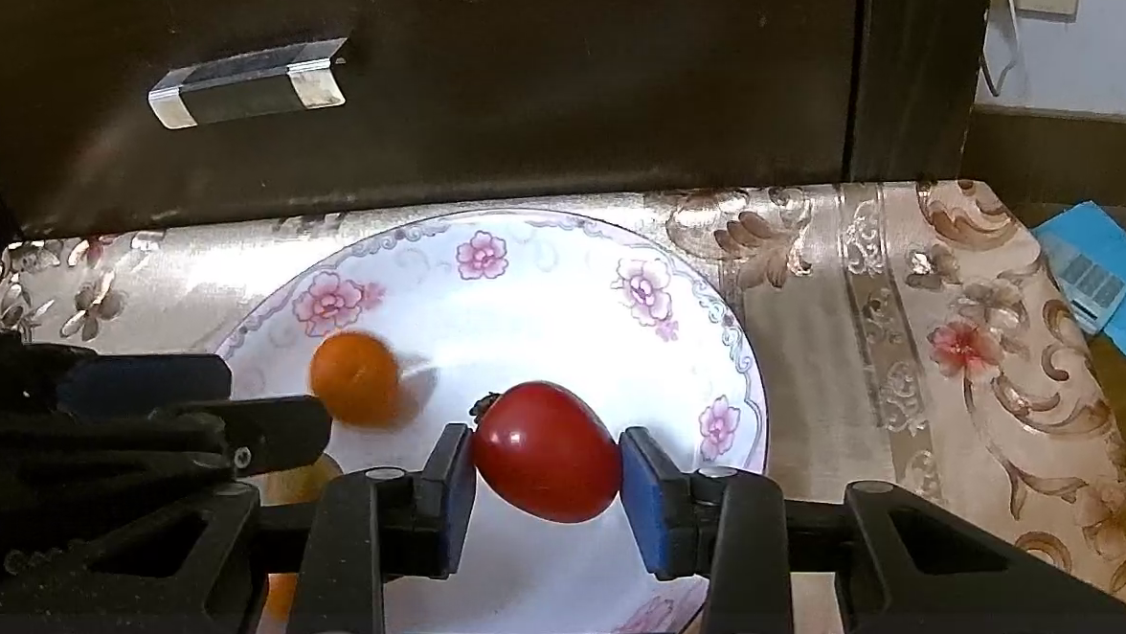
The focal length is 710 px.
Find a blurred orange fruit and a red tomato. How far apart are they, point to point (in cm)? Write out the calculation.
Blurred orange fruit: at (354, 376), depth ≈ 22.2 cm
Red tomato: at (546, 449), depth ≈ 13.7 cm
Offset across the image ≈ 6.2 cm
Depth offset = 22.2 - 13.7 = 8.5 cm
Distance = √(offset across the image² + depth offset²) = √(6.2² + 8.5²) = 10.5 cm
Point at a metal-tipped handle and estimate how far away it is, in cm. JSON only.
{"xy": [250, 83], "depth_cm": 24.5}
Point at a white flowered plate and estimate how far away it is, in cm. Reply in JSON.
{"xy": [732, 332], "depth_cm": 19.3}
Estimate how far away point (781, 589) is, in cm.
6.6
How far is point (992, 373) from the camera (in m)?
0.20
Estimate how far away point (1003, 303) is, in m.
0.22
